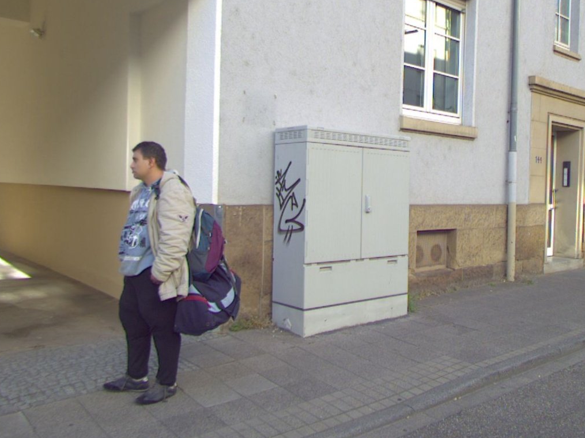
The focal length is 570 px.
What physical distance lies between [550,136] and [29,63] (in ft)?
27.2

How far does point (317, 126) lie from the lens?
16.9 feet

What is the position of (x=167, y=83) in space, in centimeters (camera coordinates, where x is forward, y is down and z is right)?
(590, -133, -124)

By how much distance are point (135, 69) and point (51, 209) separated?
3.41 metres

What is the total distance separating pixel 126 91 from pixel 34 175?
3.67m

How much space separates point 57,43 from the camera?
8311 millimetres

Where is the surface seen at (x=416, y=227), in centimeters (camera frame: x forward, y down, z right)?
(681, 10, 152)

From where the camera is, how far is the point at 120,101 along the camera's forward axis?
6.52 meters

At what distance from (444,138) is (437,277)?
1693mm

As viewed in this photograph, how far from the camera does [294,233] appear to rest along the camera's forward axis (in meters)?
5.30

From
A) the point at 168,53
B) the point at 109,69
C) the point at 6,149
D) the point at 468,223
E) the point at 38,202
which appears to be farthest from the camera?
the point at 6,149

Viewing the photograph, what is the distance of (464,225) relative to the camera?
7.40m

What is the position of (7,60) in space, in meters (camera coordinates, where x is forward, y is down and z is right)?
(10.47, -2.68, -4.91)

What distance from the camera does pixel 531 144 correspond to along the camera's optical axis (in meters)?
8.36

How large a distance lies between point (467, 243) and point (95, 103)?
499cm

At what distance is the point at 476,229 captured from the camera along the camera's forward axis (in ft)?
24.8

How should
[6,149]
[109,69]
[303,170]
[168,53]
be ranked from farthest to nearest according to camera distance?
[6,149] > [109,69] > [168,53] > [303,170]

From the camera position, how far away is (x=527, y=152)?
27.3 ft

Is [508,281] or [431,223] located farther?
[508,281]

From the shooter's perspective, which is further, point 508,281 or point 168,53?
point 508,281

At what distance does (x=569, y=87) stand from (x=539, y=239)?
2.44 m

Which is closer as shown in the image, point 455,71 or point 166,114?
point 166,114

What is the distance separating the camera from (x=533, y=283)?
7700mm
